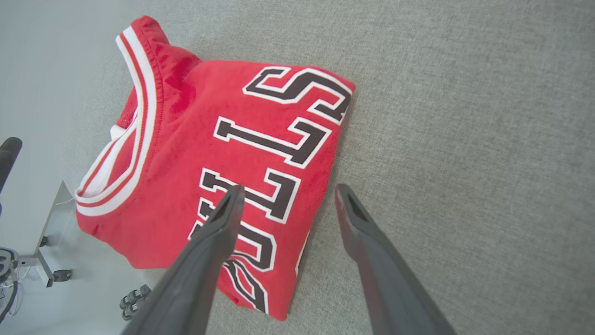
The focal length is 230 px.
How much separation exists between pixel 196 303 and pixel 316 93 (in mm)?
112

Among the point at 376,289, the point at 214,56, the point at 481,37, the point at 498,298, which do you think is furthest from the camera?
the point at 214,56

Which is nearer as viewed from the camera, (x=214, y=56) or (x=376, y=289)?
(x=376, y=289)

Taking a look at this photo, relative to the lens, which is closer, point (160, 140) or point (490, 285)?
point (490, 285)

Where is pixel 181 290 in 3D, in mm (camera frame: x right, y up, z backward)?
(-31, -33, -60)

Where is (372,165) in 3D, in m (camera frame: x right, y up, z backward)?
(0.046, 0.001, -0.141)

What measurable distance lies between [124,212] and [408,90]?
220mm

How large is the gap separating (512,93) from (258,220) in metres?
0.154

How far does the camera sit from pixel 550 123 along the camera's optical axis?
10.8 cm

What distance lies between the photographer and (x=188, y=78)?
0.173 metres

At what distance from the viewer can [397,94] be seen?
0.142m

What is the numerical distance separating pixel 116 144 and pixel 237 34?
148 millimetres

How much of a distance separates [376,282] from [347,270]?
0.078m

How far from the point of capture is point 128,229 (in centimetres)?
17.4

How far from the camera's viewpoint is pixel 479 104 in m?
0.123

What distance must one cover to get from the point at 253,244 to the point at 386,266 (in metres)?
0.086

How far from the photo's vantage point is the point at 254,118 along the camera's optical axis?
0.453 ft

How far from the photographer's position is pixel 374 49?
155 millimetres

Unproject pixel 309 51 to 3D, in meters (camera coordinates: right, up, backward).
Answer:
(0.010, 0.090, -0.178)

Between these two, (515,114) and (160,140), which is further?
(160,140)

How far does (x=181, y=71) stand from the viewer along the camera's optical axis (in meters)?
0.175

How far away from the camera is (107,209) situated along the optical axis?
17.7 centimetres

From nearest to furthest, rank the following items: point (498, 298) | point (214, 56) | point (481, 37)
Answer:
point (498, 298)
point (481, 37)
point (214, 56)
